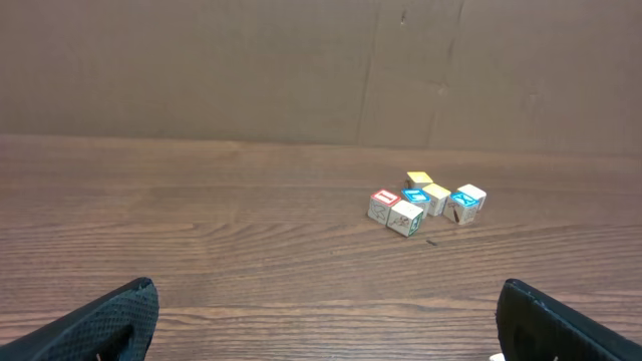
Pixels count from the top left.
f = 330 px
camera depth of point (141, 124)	584 mm
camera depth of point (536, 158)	665 mm
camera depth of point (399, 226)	402 mm
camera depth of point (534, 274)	365 mm
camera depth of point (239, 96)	578 mm
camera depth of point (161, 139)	578 mm
